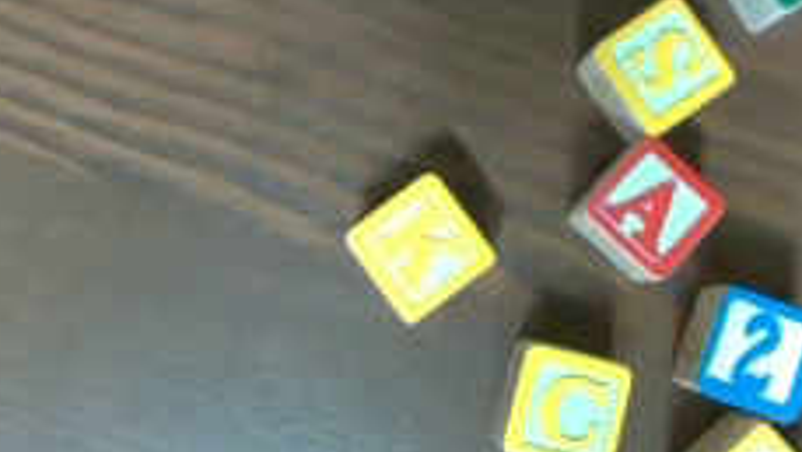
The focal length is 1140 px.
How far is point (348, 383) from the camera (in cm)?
33.1
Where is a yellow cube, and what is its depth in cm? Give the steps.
Location: (422, 250)
Endpoints: (386, 202), (453, 291)
Span in pixels = sqrt((453 - 386)^2 + (291 - 202)^2) = 111 px
Physical span ≈ 3.0 cm
Distance from the camera = focal length * physical span / span in pixels = 1140 * 3.0 / 111 = 30.8 cm
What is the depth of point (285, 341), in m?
0.331
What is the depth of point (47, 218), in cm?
33.1
